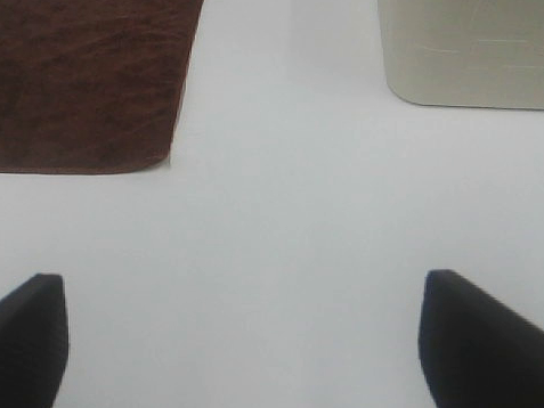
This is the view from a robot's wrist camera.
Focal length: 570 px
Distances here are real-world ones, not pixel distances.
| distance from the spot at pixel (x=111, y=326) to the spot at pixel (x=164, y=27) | 11.8in |
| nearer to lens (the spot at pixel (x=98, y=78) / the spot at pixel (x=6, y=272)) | The spot at pixel (x=6, y=272) |
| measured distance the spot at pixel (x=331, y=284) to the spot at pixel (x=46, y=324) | 11.5in |
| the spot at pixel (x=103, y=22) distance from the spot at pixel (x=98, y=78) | 3.1in |
